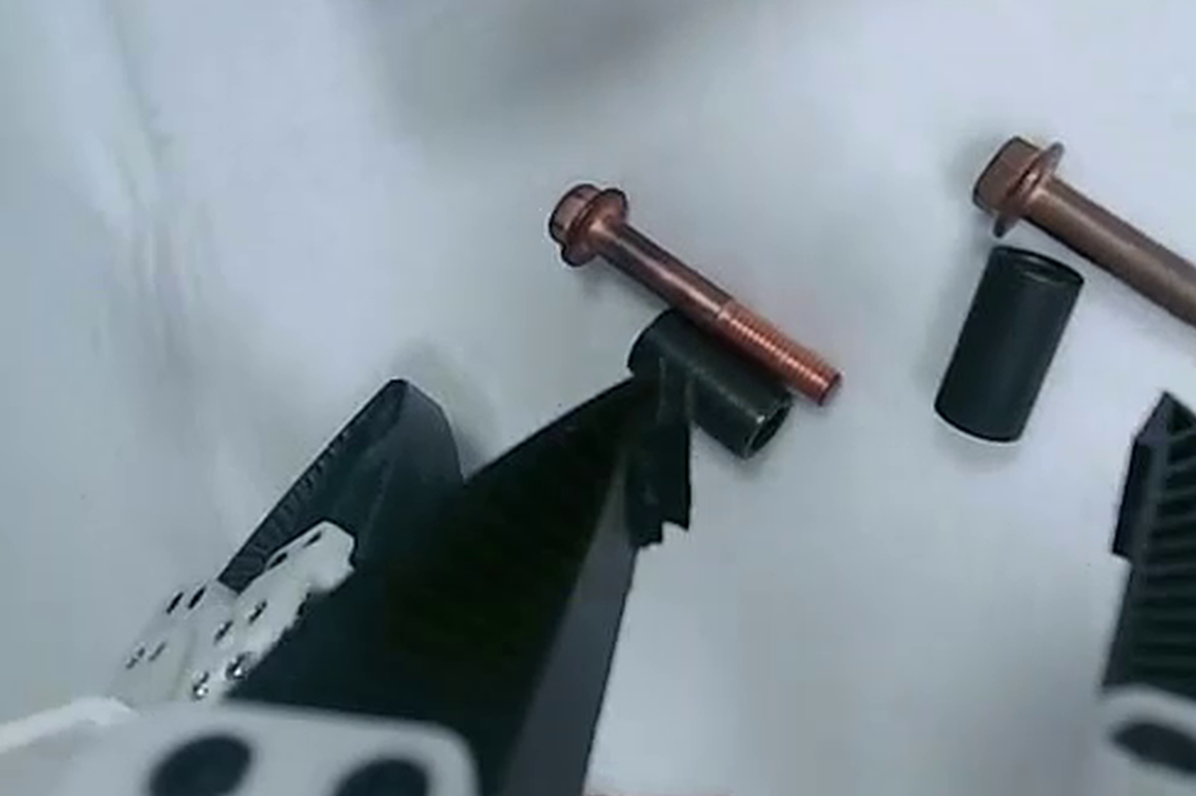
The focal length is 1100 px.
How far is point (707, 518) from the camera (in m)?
0.250
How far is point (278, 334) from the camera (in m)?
0.310
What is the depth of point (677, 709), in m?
0.260
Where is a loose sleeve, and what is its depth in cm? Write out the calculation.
Location: (1008, 346)
Endpoints: (973, 437), (1041, 256)
Size in the image = √((1041 − 973)² + (437 − 256)²) = 193 px
Actual size ≈ 3.6 cm
Depth = focal length × actual size / size in the image = 1100 × 3.6 / 193 = 20.5 cm
